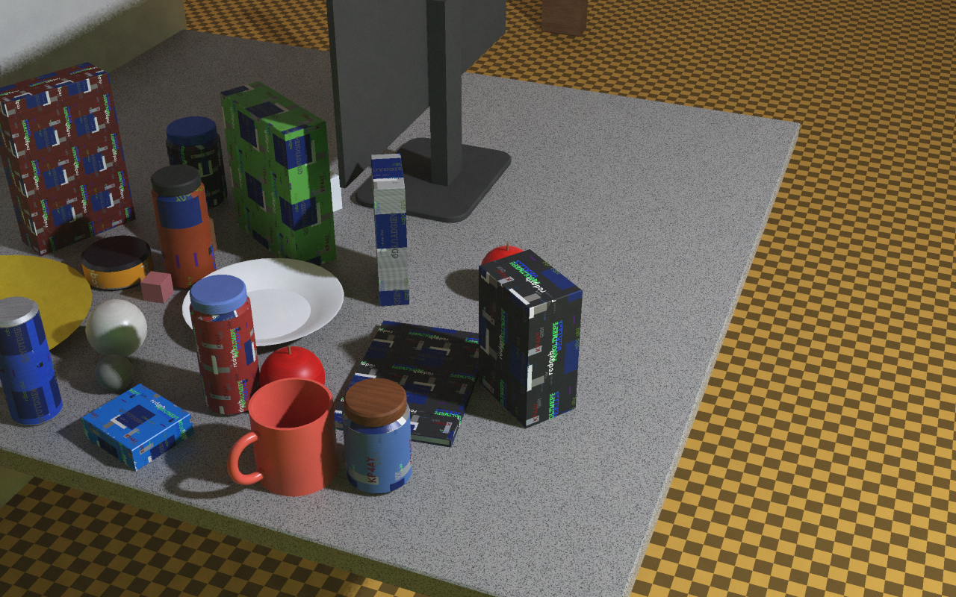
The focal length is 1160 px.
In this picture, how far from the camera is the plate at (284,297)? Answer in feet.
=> 4.7 ft
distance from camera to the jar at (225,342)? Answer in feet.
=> 3.9 ft
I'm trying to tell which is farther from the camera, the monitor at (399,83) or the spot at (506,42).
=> the spot at (506,42)
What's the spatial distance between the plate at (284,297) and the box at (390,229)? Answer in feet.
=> 0.6 ft
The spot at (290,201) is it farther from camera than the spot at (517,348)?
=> yes
